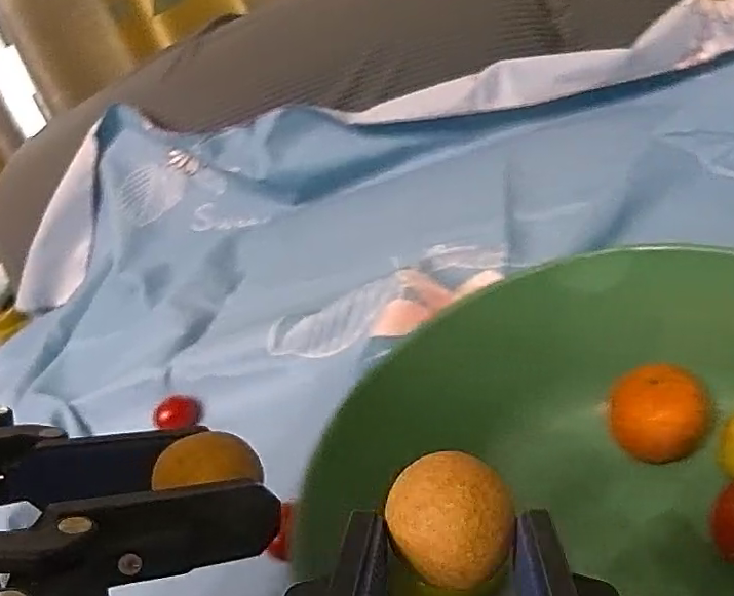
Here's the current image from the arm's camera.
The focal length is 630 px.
Operator: Looking at this photo, would you say the point at x=180, y=370 is nearer to the camera than the point at x=596, y=271? Format: JSON
Robot: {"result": false}
Operator: What's the distance from my viewpoint to the point at x=596, y=48, in mm? Format: JSON
Robot: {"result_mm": 544}
Operator: Checking: how far is the point at x=310, y=166 from my camera right now, in mm? Format: JSON
Robot: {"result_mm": 623}
Operator: Estimate how far from the lens the point at x=733, y=378 is. Report lengths in mm. Format: JSON
Robot: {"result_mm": 226}
Operator: I need the actual distance from the point at x=733, y=378 to the point at x=180, y=370, not the on-screen one. Report lengths in mm. Format: JSON
Robot: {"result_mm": 339}
Operator: If you measured straight from the point at x=596, y=48 to the point at x=716, y=294 with a ruler, what would you get, in mm? Format: JSON
Robot: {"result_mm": 409}
Operator: Is the point at x=358, y=120 at less than 200 mm from the camera? Format: JSON
Robot: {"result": false}
